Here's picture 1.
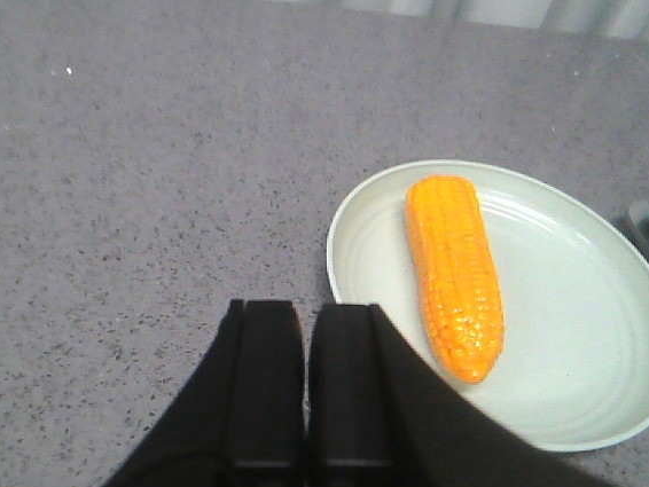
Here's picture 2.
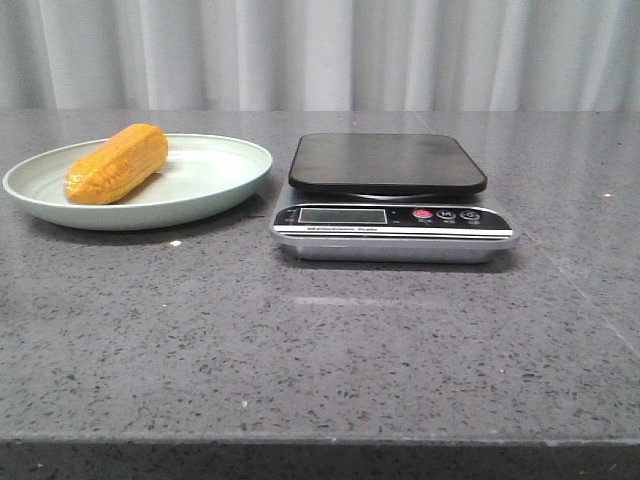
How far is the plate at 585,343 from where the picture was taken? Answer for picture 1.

32.7cm.

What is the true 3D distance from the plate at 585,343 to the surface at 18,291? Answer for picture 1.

31.2cm.

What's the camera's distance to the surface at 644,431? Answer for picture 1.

30.1cm.

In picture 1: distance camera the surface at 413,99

49.6cm.

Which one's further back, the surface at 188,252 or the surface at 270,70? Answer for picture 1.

The surface at 270,70.

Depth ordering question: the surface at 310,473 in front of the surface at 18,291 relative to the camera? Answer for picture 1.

Yep.

